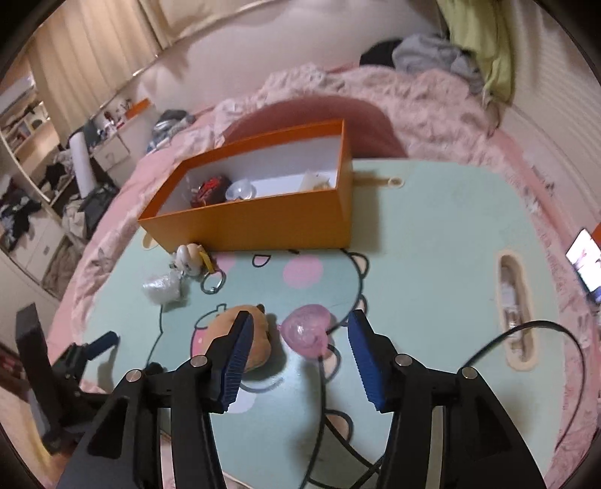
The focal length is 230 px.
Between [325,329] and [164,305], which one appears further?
[164,305]

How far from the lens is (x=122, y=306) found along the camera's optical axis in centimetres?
24.4

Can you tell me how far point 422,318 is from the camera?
0.146m

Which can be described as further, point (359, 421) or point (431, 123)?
point (431, 123)

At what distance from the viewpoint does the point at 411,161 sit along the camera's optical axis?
0.251 metres

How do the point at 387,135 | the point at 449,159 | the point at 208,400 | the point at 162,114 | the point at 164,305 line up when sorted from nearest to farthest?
the point at 208,400 → the point at 164,305 → the point at 387,135 → the point at 449,159 → the point at 162,114

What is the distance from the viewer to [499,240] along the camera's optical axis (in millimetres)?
156

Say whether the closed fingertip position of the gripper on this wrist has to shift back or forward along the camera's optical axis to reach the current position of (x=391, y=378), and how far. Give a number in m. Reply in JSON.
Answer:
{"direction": "back", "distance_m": 0.061}

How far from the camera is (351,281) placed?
7.14 inches

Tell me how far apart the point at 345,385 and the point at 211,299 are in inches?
5.67

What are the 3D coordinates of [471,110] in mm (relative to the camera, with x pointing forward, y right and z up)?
(446, 512, 436)

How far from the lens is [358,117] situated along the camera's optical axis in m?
0.276

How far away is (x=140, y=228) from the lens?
352 millimetres

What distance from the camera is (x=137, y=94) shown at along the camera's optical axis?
1.028 metres

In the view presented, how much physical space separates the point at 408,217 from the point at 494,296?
110 mm

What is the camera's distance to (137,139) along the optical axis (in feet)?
3.511

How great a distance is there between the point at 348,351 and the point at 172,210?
0.280 meters

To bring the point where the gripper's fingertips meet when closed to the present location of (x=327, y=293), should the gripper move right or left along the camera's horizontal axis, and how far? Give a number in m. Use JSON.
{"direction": "right", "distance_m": 0.021}

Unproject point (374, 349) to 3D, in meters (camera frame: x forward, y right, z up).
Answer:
(0.081, 0.029, -0.036)

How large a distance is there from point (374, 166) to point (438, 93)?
0.597 metres

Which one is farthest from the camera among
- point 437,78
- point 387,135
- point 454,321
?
point 437,78

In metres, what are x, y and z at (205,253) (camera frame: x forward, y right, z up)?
(0.226, -0.098, 0.003)

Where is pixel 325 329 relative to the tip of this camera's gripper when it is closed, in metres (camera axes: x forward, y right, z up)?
(0.020, 0.016, -0.013)

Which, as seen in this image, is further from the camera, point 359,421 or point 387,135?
point 387,135

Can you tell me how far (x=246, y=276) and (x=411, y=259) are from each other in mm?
149

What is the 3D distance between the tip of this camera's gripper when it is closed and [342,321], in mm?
47

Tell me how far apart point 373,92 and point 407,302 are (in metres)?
0.657
